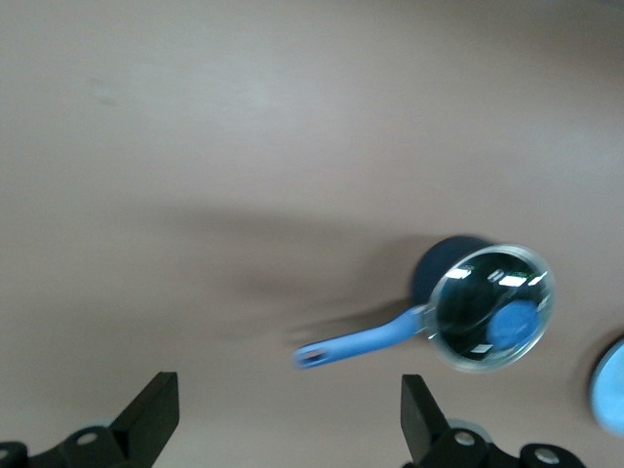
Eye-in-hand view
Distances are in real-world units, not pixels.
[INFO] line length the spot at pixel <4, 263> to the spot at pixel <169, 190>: 0.224 metres
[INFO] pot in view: Yes
